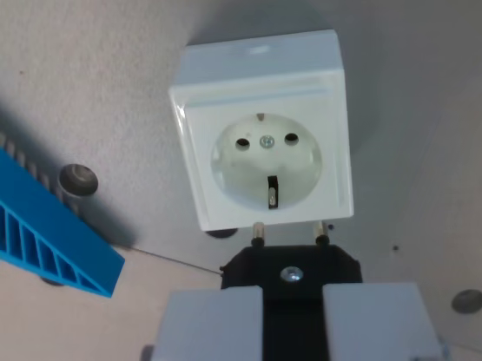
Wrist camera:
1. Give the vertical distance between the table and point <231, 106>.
4.7 cm
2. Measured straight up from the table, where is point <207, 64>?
2.7 cm
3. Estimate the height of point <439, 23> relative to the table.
0.0 cm
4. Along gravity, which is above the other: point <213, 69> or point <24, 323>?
point <213, 69>
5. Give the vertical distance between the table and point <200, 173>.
4.6 cm
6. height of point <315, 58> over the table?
3.2 cm
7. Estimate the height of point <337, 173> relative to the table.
4.7 cm
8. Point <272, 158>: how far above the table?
3.2 cm
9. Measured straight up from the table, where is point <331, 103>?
4.5 cm
